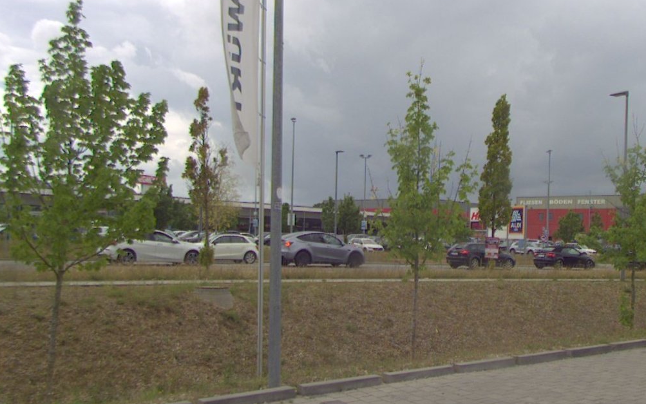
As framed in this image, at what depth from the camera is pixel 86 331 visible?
1170cm

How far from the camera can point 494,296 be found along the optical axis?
18.9 m

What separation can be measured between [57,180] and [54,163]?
496mm

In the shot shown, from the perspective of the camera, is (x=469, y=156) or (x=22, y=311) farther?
(x=469, y=156)

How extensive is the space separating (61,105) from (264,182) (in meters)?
3.88

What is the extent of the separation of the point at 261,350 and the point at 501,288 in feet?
31.5

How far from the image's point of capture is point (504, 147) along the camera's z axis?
86.3 feet

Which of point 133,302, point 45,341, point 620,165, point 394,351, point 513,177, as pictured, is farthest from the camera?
point 513,177

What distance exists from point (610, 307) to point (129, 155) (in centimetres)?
1704

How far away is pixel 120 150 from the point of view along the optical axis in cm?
911

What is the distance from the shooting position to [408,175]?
13.0 meters

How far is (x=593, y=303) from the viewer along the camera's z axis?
20412 millimetres

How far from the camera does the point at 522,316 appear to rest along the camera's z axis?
18089 mm

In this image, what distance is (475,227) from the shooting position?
50.0 metres

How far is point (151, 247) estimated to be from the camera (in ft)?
84.3

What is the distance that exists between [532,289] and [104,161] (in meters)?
14.9

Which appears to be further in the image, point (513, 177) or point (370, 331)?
point (513, 177)

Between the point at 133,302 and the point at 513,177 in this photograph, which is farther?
the point at 513,177

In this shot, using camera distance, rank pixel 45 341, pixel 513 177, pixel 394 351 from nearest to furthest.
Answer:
1. pixel 45 341
2. pixel 394 351
3. pixel 513 177

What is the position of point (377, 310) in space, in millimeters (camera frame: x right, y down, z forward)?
(1351, 2598, 15657)

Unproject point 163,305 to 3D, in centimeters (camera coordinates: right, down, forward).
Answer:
(-315, 200, 1286)

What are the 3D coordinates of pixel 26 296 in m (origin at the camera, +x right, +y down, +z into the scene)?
(-5.44, 1.69, 12.07)

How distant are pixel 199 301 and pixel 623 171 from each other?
12.5 metres
